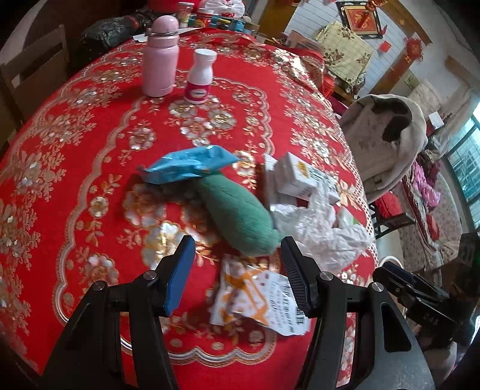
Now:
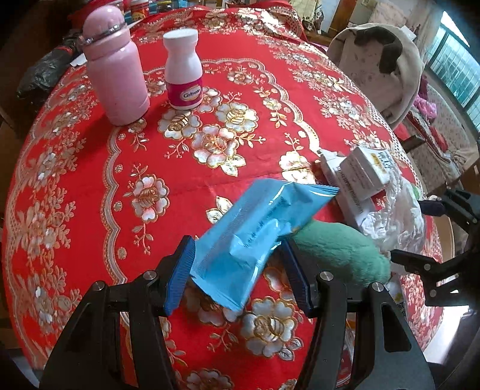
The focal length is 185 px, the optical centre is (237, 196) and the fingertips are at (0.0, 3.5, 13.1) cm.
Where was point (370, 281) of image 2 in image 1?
[250, 238]
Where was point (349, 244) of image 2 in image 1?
[240, 197]
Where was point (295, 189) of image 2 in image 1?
[218, 150]
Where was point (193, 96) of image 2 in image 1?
[198, 95]
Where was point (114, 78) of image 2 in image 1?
[156, 64]
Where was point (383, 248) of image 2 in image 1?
[279, 225]
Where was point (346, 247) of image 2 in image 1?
[237, 197]
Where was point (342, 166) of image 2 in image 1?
[275, 167]
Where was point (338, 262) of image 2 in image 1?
[226, 205]
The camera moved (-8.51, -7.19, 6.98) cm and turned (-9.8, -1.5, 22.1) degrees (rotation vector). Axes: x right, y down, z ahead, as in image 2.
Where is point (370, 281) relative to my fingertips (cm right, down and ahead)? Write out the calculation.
Match in image 1: (250, 238)
Lens distortion: too large to triangulate
Depth by eye ≈ 11.4 cm
Right of the camera ≈ 11.3 cm
Down from the camera ≈ 7.3 cm
Offset = (right, down, depth) - fingertips = (11.3, 7.3, 11.4) - (0.0, 3.5, 13.1) = (11.3, 3.8, -1.7) cm
Between the fingers? no
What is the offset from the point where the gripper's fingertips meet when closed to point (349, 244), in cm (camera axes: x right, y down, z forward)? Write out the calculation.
Match in image 1: (240, 197)
Lens distortion: too large to triangulate
Depth by eye ≈ 12.3 cm
Right of the camera ≈ 8.8 cm
Down from the camera ≈ 3.8 cm
Offset = (right, down, depth) - fingertips = (8.8, 3.8, 12.3) - (0.0, 3.5, 13.1) = (8.8, 0.3, -0.8) cm
Between the fingers? no
